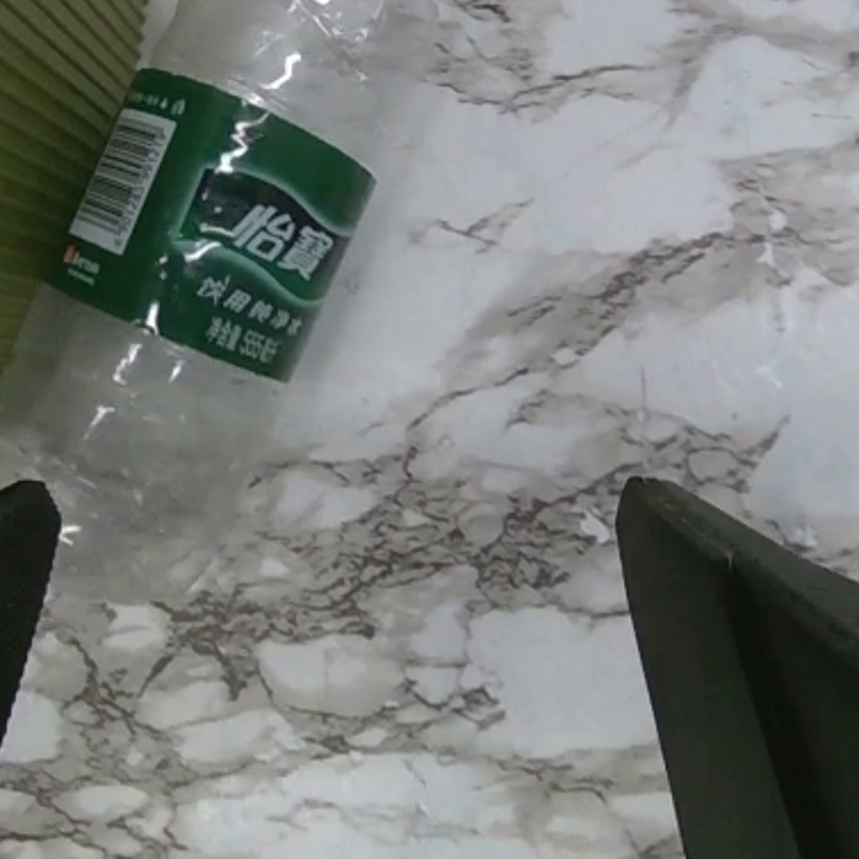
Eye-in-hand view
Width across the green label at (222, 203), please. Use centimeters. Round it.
roughly 6 centimetres
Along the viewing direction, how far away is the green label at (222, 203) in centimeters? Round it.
roughly 21 centimetres
